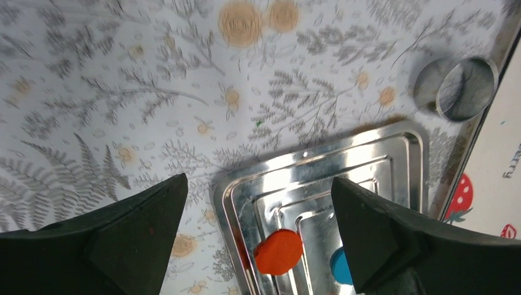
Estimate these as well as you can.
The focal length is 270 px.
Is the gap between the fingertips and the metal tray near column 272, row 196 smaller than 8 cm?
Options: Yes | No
No
